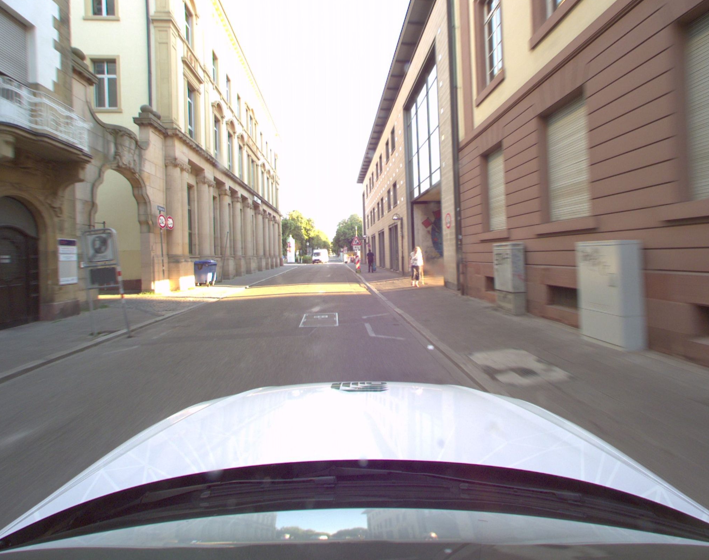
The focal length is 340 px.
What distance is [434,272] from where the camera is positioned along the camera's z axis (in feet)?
63.9

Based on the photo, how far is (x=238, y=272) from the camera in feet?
84.4

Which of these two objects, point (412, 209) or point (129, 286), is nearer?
point (129, 286)

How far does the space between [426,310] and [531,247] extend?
9.36 feet

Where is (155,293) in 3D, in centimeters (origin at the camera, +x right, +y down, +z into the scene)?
(-822, 54, 1415)

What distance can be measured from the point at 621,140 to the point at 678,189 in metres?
1.09

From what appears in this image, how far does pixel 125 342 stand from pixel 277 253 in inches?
1432

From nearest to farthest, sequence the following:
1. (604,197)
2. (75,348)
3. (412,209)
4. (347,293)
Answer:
(604,197)
(75,348)
(347,293)
(412,209)

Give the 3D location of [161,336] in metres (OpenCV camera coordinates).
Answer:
(-4.05, 1.15, 7.26)

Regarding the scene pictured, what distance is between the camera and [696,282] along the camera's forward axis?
3928mm

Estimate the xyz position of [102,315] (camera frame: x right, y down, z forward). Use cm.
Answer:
(-707, 95, 968)

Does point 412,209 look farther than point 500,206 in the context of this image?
Yes

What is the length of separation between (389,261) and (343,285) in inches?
357

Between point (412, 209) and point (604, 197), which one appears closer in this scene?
point (604, 197)

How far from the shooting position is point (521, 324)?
21.3 ft

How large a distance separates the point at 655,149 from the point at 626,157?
0.45 metres

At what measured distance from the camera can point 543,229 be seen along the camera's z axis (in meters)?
6.65

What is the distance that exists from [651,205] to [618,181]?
24.9 inches

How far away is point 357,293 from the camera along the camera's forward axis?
13.7 m

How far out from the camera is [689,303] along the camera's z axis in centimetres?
406

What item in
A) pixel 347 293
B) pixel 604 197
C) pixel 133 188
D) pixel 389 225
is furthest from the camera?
pixel 389 225

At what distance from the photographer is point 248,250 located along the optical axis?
28735 millimetres

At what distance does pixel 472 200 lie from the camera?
33.0 feet
